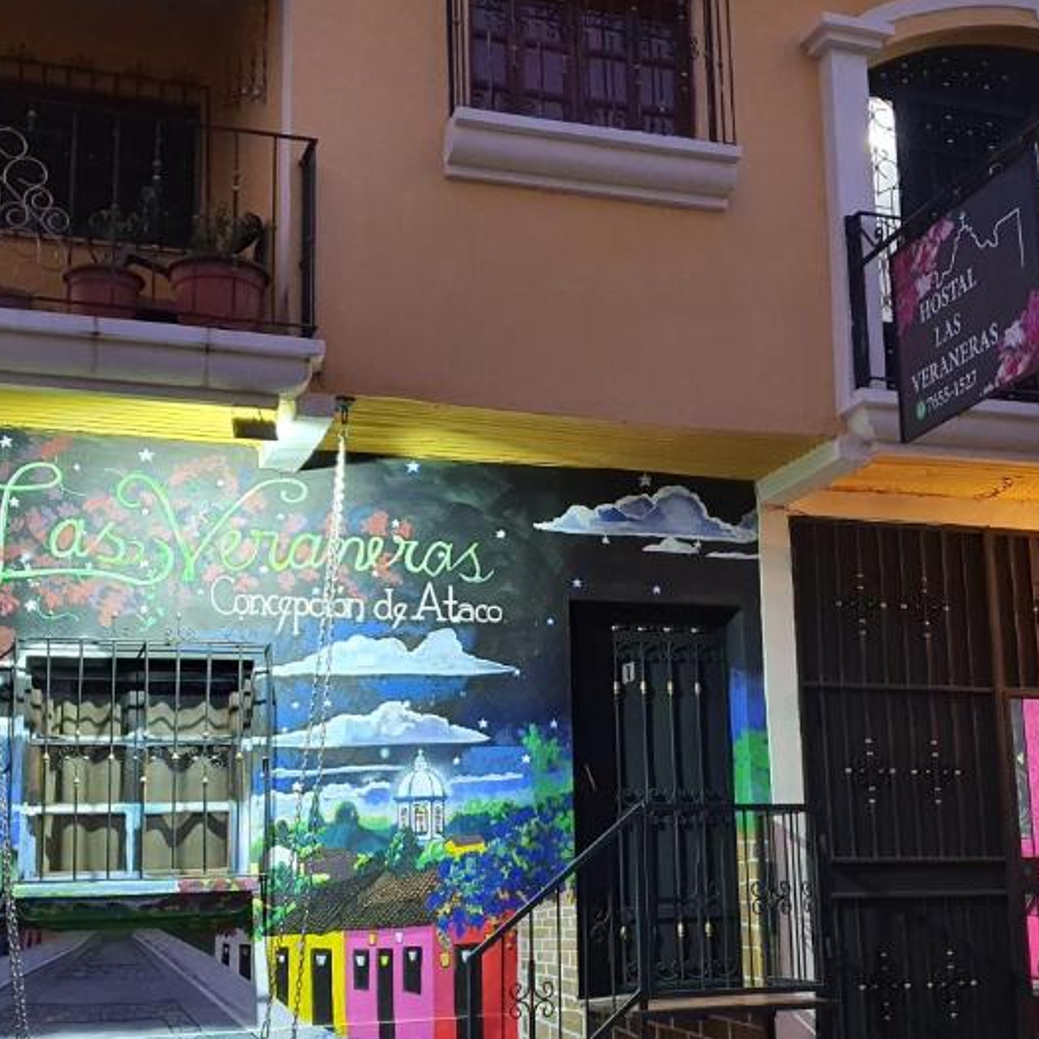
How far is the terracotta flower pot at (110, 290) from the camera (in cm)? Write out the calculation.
Opposite edges: (66, 284), (144, 284)
Real span: about 39.1 cm
Span in pixels = 144 - 66 = 78 px
Focal length: about 1610 px
Depth = focal length * real span / span in pixels = 1610 * 39.1 / 78 = 807.1 cm
